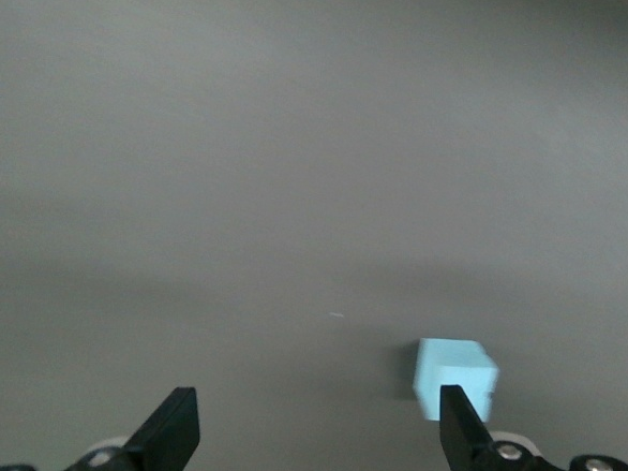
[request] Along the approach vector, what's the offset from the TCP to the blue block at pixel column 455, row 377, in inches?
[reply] Roughly 9.0 in.
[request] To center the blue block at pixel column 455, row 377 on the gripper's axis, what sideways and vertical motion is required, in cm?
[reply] Shift 11.5 cm right and 7.5 cm down.
